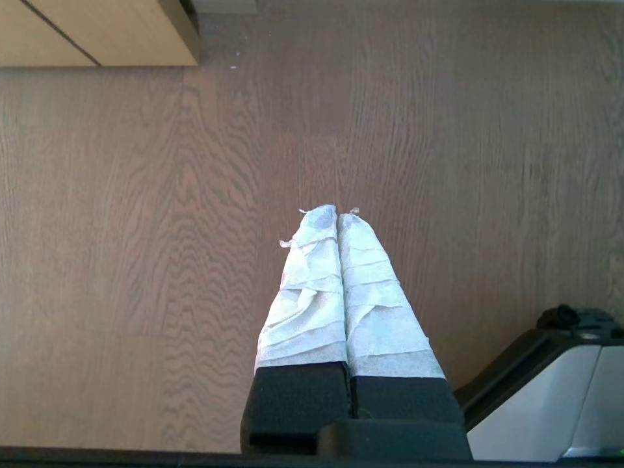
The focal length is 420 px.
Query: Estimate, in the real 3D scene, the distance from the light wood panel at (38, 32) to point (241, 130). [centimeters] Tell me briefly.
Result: Point (241, 130) lies at a distance from the light wood panel at (38, 32) of about 29.6 centimeters.
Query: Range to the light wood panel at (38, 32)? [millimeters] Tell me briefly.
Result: Along the camera's viewing axis, the light wood panel at (38, 32) is 545 millimeters out.
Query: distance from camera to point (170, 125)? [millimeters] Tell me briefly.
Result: Point (170, 125) lies at roughly 654 millimeters from the camera.
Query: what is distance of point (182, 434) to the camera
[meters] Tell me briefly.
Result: From the viewpoint of this photo, point (182, 434) is 0.632 meters away.
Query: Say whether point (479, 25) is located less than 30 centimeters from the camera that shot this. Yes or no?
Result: no
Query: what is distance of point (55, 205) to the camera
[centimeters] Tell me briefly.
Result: The range from the camera to point (55, 205) is 64.9 centimeters.
